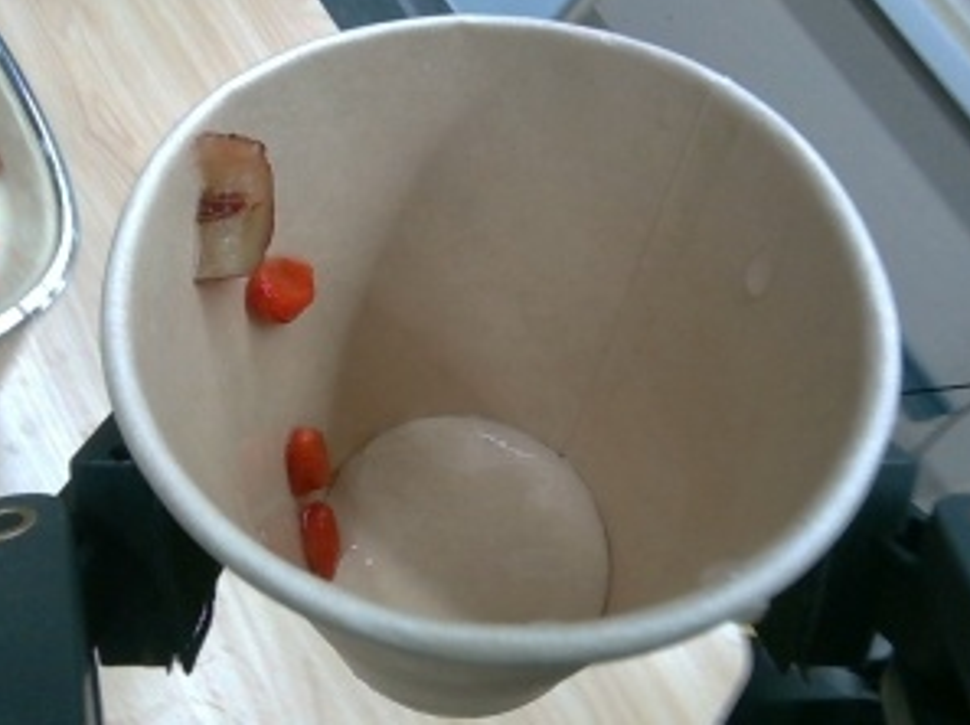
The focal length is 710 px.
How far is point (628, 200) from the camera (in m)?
0.101
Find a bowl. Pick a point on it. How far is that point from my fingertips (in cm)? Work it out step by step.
Where the fingertips would meet: at (452, 374), depth ≈ 11.2 cm
Bowl: at (573, 226), depth ≈ 11.4 cm
Forward = object depth − fingertip depth = 11.4 − 11.2 = 0.2 cm
Right of the fingertips ≈ 1.9 cm
Down from the fingertips ≈ -2.3 cm
Straight-line distance = √(forward² + right² + down²) = √(0.2² + 1.9² + (-2.3)²) = 3.0 cm
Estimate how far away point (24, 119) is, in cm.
18.5
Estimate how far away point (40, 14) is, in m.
0.362
